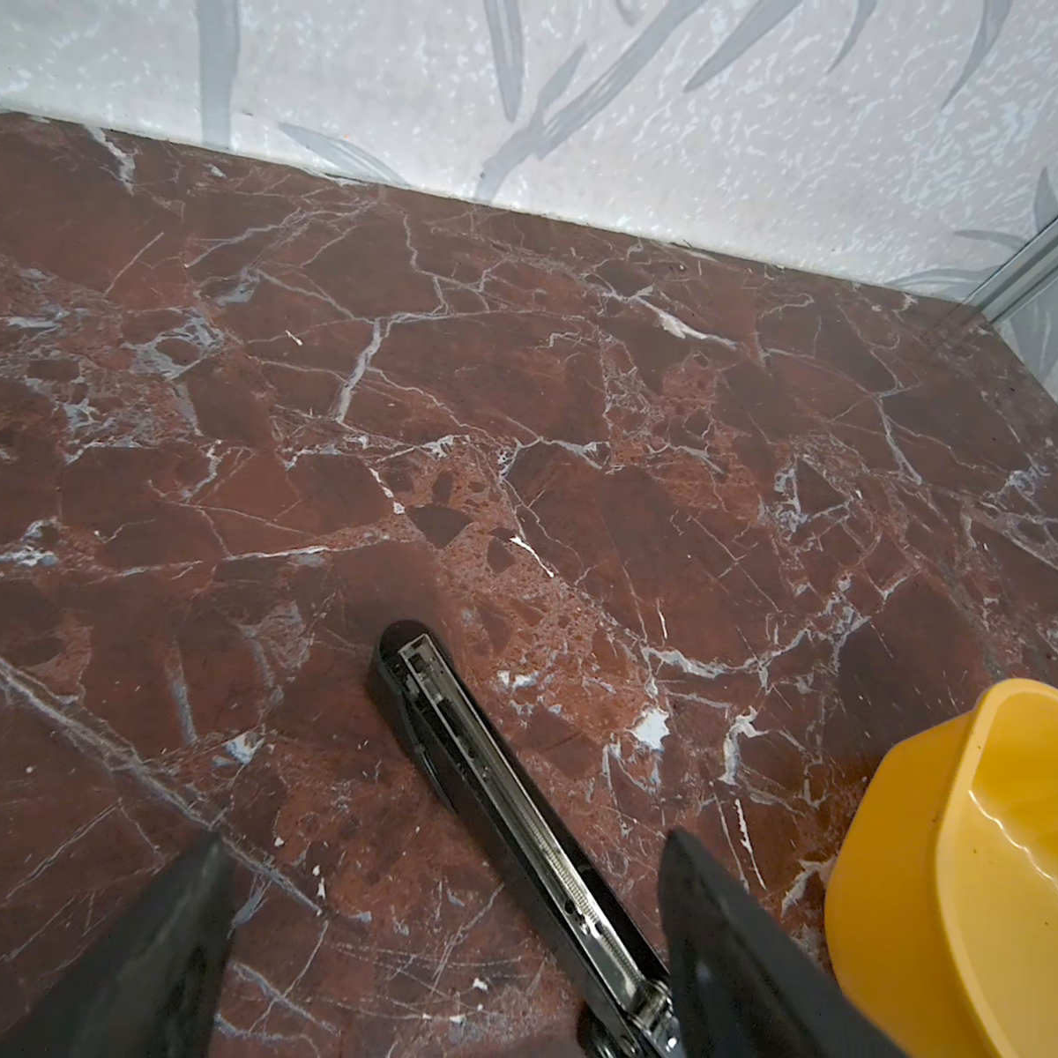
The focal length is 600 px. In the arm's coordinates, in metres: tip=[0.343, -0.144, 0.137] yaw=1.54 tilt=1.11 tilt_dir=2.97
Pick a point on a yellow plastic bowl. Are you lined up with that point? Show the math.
Yellow plastic bowl: at (1031, 868)
Spot straight below the gripper: (327, 929)
Offset right in the image ≈ 0.327 m
Offset up in the image ≈ 0.025 m
Image right, in the arm's axes = (cos(yaw), sin(yaw)) = (cos(1.54), sin(1.54)) = (0.031, 1.000)
Image up, in the arm's axes = (-sin(yaw), cos(yaw)) = (-1.000, 0.031)
Move = offset right * image right + offset up * image up = 0.327 * (0.031, 1.000) + 0.025 * (-1.000, 0.031) = (-0.015, 0.328) m
Goal = tip + move = (0.343, -0.144) + (-0.015, 0.328) = (0.328, 0.184) m
Length of the move = sqrt((-0.015)^2 + 0.328^2) = 0.328 m
Lined up (within 0.02 m)? 0.328 >= 0.02, so no
